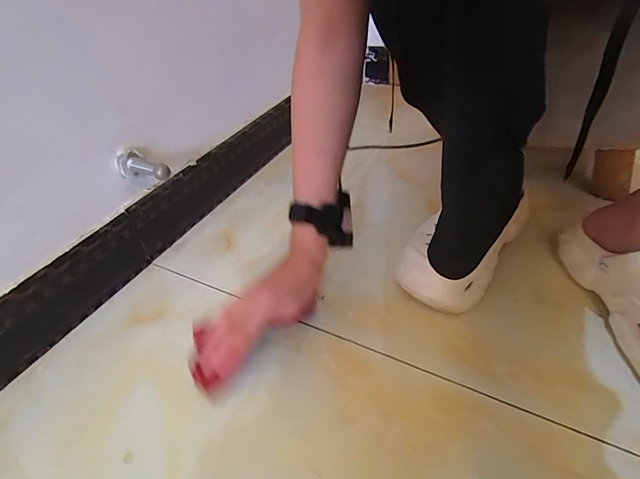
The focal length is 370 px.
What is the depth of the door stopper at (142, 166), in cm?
47.5
